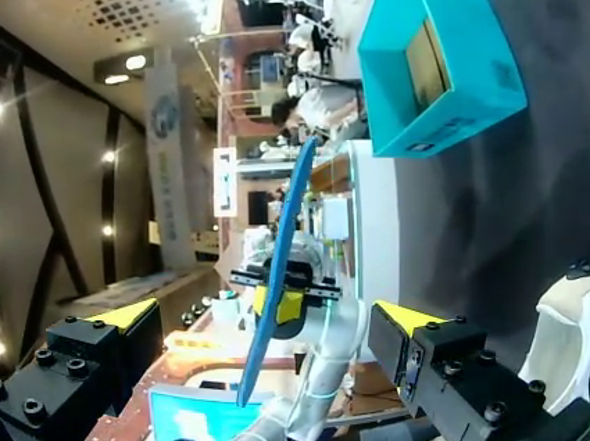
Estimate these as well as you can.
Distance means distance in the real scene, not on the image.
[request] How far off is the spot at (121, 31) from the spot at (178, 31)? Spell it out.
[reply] One hundred twenty-eight centimetres.
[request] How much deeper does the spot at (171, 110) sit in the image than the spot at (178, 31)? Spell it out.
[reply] Ninety-four centimetres.
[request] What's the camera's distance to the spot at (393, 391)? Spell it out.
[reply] One hundred seventy-four centimetres.
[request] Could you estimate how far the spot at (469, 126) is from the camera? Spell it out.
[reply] Forty centimetres.
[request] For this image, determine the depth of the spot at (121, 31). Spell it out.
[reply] Four hundred thirty-six centimetres.
